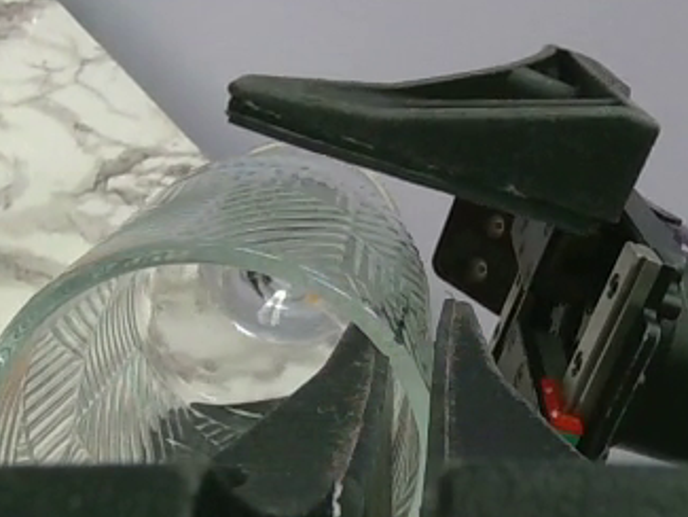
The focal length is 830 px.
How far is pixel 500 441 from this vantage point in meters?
0.08

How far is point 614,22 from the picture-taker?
52.5 cm

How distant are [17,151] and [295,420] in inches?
21.99

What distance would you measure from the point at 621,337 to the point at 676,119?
394 millimetres

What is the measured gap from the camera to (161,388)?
7.06 inches

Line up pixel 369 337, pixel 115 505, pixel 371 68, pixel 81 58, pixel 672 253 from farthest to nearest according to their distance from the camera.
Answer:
pixel 81 58
pixel 371 68
pixel 672 253
pixel 369 337
pixel 115 505

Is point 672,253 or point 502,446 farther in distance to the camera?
point 672,253

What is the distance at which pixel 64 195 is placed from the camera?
59.4 cm

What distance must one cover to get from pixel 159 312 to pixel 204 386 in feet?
0.06

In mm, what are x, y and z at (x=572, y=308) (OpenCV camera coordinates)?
(60, 13, 214)

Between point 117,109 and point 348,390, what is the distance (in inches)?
24.87

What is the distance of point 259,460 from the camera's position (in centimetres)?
8.2

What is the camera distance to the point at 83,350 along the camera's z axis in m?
0.16

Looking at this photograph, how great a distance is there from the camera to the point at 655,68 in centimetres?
51.8

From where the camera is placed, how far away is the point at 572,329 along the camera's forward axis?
0.697ft

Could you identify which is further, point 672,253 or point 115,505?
point 672,253

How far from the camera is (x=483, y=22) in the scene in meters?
0.58

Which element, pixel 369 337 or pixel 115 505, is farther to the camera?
pixel 369 337

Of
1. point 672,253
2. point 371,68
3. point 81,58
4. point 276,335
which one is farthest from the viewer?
point 81,58

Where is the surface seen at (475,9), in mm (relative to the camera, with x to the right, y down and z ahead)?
(94, -178, 580)

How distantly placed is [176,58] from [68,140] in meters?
0.16

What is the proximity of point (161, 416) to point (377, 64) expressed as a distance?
49.8 centimetres

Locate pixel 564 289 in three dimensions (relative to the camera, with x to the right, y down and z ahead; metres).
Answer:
(0.058, 0.008, 0.214)
